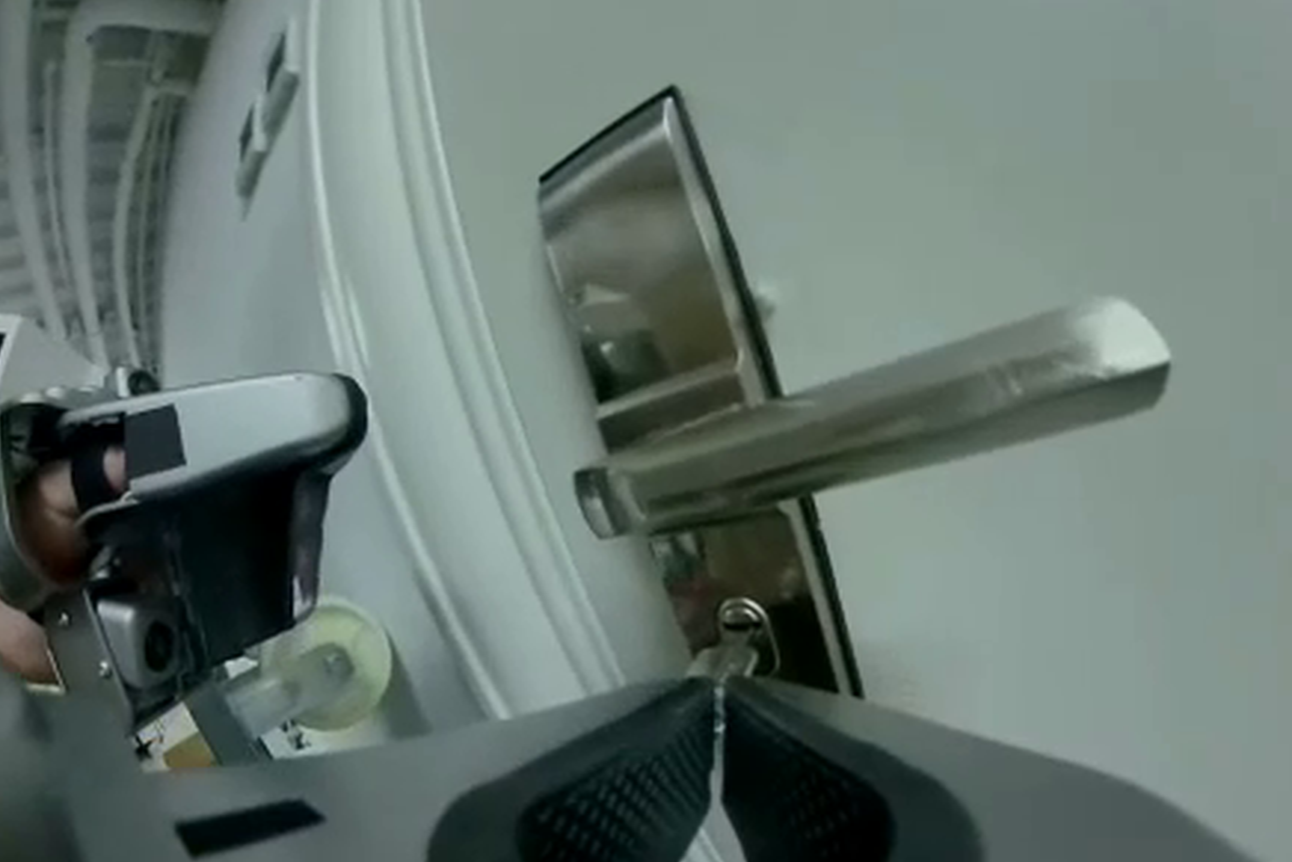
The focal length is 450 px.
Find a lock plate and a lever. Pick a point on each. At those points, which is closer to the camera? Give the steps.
Lock plate: pixel (635, 262), depth ≈ 14.5 cm
Lever: pixel (887, 410), depth ≈ 7.2 cm
Compare the depths: 7.2 < 14.5
Answer: lever
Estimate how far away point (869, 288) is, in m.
0.126
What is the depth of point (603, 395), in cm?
16.5
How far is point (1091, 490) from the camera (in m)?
0.113
